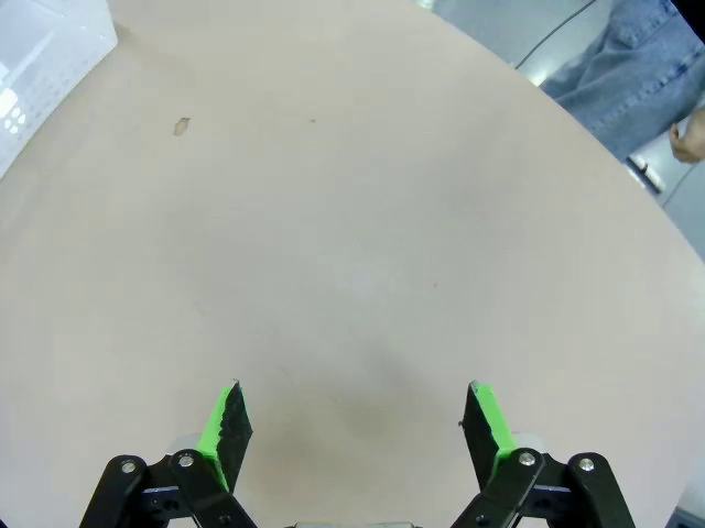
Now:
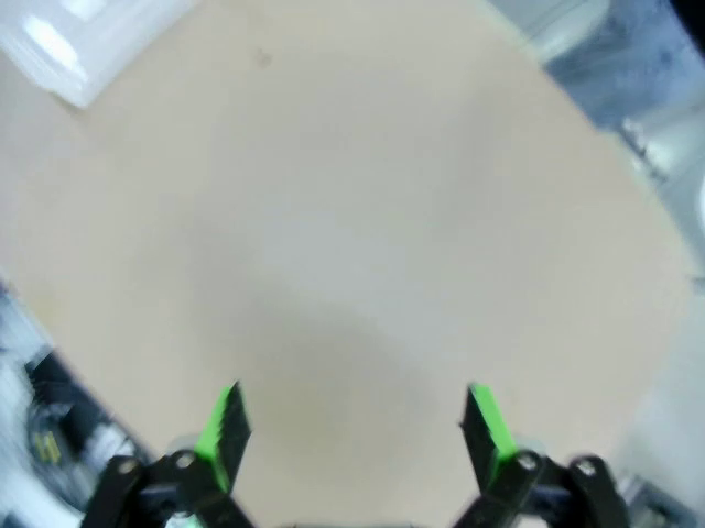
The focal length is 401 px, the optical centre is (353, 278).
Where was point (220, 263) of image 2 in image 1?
[145, 417]
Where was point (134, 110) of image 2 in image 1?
[28, 213]
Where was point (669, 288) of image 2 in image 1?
out of view
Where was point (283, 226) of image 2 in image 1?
[219, 362]
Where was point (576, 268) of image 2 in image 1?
[621, 349]
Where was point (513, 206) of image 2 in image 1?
[538, 285]
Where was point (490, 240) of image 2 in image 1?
[512, 339]
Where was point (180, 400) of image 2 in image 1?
out of view
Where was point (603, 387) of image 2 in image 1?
[656, 480]
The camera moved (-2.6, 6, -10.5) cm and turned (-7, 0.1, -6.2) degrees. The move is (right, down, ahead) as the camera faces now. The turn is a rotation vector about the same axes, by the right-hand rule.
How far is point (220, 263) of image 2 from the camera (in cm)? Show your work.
In image 1: (145, 417)
Lens distortion: too large to triangulate
Depth by eye: about 33.6 cm
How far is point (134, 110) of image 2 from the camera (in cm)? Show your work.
In image 1: (28, 213)
Lens distortion: too large to triangulate
Depth by eye: about 32.2 cm
